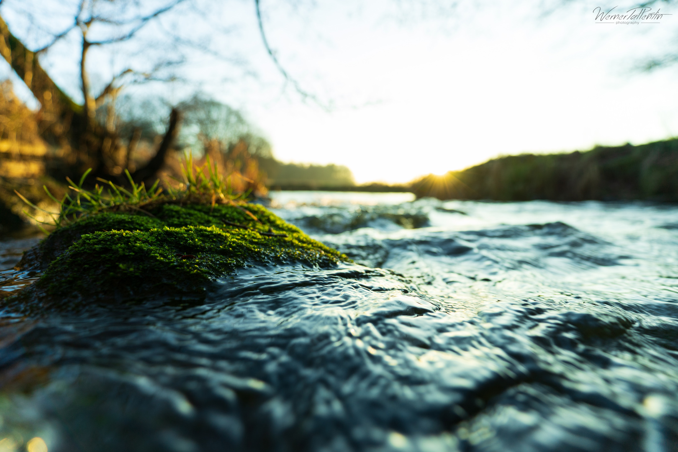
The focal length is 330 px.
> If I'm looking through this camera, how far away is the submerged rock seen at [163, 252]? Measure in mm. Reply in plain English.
The z-distance from the camera to the submerged rock seen at [163, 252] is 365 mm.
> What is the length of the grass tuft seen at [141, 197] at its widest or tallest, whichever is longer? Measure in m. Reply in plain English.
At its longest, the grass tuft seen at [141, 197] measures roughly 0.379 m.
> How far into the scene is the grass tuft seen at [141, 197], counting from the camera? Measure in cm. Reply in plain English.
The camera sees the grass tuft seen at [141, 197] at a depth of 55.8 cm.
